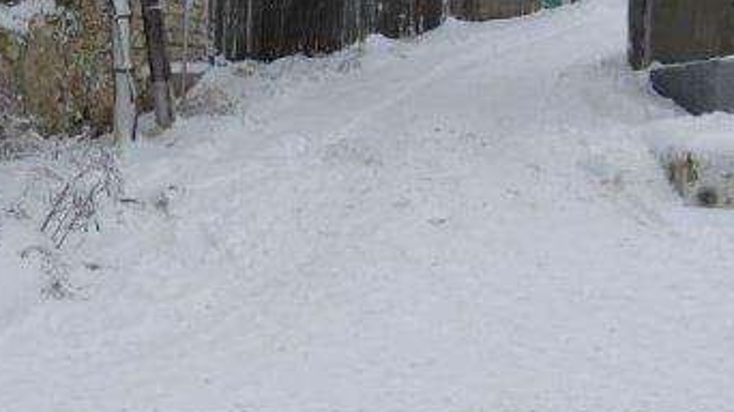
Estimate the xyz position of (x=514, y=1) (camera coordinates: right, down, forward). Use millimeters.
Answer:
(4674, -6598, 34286)

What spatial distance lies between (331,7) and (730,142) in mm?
13567

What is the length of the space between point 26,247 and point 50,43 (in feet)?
11.8

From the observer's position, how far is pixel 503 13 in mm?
33330

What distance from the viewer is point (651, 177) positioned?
320 inches

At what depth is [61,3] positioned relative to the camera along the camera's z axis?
9334mm

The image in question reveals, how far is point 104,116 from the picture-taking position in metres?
10.4

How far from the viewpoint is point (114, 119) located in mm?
9540

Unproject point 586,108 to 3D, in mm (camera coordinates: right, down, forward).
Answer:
(2516, -1126, 12350)

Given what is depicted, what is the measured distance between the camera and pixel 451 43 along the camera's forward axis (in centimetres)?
2221

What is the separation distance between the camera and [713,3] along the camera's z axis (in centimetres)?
1205

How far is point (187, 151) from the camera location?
8922 millimetres

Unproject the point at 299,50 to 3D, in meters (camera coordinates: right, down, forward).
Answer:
(-1.23, -2.79, 18.75)

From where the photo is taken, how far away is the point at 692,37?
1266cm
